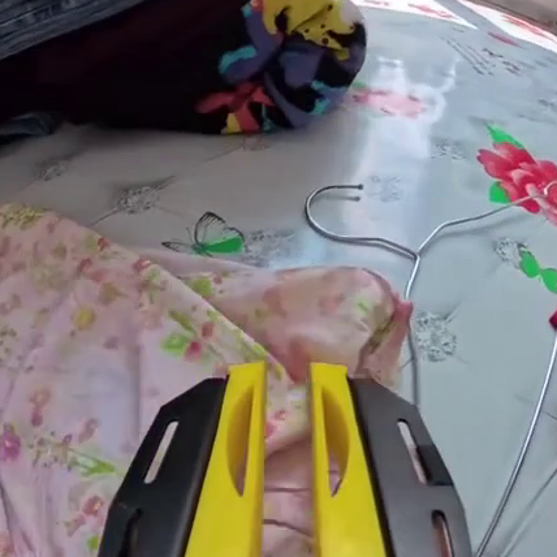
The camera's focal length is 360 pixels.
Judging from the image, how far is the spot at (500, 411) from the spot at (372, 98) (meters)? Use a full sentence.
From the spot at (500, 411) to the spot at (372, 98) it is 0.367 metres.
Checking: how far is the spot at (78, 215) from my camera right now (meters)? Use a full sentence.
The distance from the camera to the spot at (78, 215) is 0.277 metres.
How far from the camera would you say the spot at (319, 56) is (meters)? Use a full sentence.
The camera's distance to the spot at (319, 56) comes out to 0.283 metres.
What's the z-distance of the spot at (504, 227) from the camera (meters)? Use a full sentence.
From the lens, the spot at (504, 227) is about 0.285 metres away.
